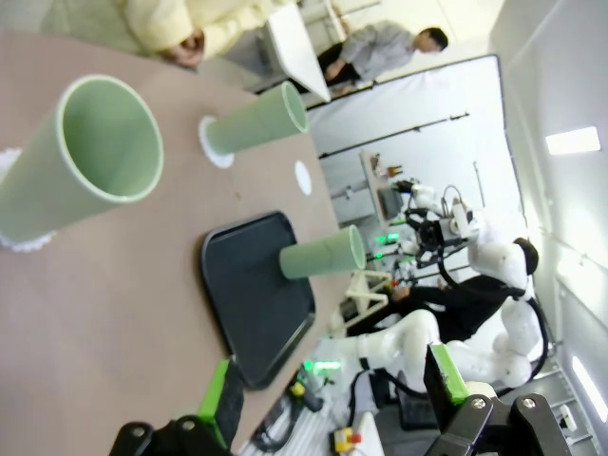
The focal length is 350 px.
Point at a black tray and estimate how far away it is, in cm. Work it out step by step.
Location: (262, 309)
Edge pixels: (238, 225), (282, 365)
Apparent size = √((282 - 238)² + (365 - 225)²) = 147 px
Real size ≈ 26.1 cm
Distance from the camera = focal length · real size / apparent size = 350 · 26.1 / 147 = 62.1 cm
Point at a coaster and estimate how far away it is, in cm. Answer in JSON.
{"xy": [222, 161], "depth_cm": 59.5}
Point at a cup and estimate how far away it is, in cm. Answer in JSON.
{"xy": [91, 161], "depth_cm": 23.5}
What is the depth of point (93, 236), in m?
0.320
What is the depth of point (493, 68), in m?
2.319
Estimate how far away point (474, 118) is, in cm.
250.6
